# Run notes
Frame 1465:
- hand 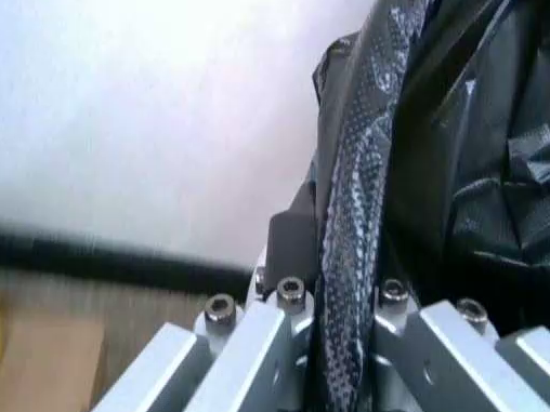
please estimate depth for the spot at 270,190 40.8cm
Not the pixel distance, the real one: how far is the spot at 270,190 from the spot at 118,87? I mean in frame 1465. 17.5cm
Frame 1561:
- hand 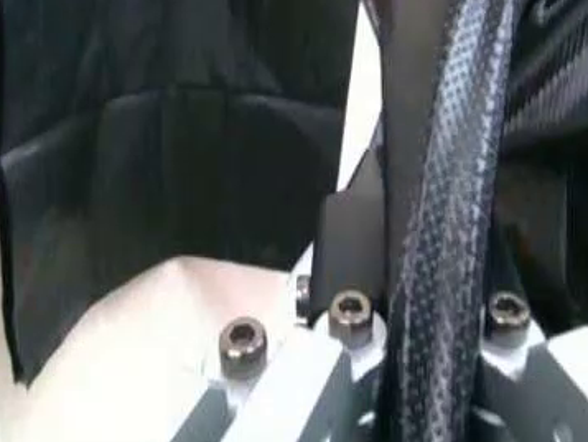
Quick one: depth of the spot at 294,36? 42.5cm
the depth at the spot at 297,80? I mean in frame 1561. 43.7cm
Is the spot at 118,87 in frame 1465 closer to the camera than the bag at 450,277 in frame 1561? Nope
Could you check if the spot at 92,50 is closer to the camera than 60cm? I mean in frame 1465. Yep
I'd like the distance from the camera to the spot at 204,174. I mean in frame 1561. 45.2cm
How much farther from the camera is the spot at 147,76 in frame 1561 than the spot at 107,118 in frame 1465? 6.8cm
